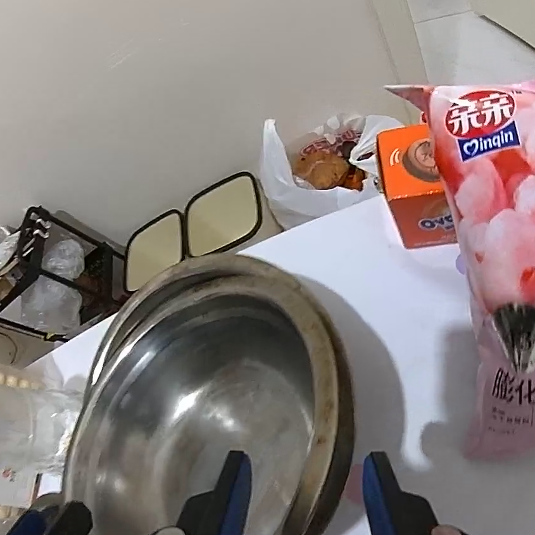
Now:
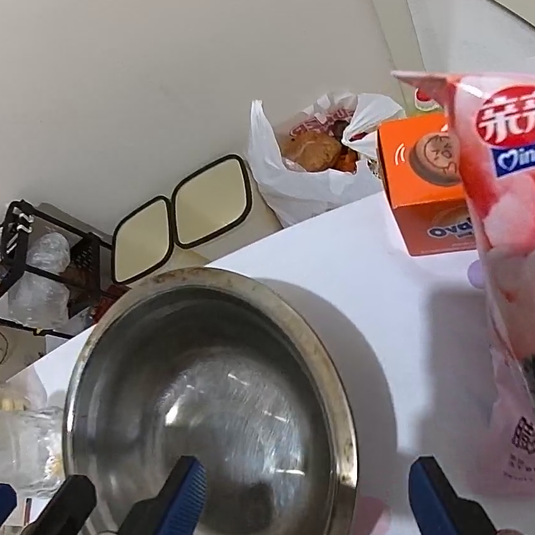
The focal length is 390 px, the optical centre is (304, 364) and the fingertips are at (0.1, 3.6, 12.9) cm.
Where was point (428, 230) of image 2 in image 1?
[419, 222]
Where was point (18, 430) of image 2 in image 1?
[36, 406]
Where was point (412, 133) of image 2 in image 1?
[405, 139]
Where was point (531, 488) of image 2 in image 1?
[513, 444]
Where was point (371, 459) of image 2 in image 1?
[368, 430]
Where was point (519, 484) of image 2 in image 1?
[502, 440]
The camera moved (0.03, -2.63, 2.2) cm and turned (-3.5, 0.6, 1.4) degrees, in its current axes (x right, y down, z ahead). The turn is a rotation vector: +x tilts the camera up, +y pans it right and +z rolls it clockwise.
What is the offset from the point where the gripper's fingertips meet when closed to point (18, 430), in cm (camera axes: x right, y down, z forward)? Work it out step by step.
Same point in image 1: (36, 406)
Lens distortion: too large to triangulate
Depth by eye ≈ 22.4 cm
Right of the camera ≈ -20.7 cm
Down from the camera ≈ 4.8 cm
From the fingertips = (right, down, depth) − fingertips = (-20.7, 4.8, 22.4) − (0.1, 3.6, 12.9) = (-20.8, 1.2, 9.5) cm
Would the fingertips close on that exact spot? no
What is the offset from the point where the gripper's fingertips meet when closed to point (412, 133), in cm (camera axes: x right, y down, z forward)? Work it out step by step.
Same point in image 1: (405, 139)
Lens distortion: too large to triangulate
Depth by eye ≈ 14.0 cm
Right of the camera ≈ 4.6 cm
Down from the camera ≈ -9.8 cm
From the fingertips = (right, down, depth) − fingertips = (4.6, -9.8, 14.0) − (0.1, 3.6, 12.9) = (4.5, -13.4, 1.1) cm
Would the fingertips close on that exact spot? no
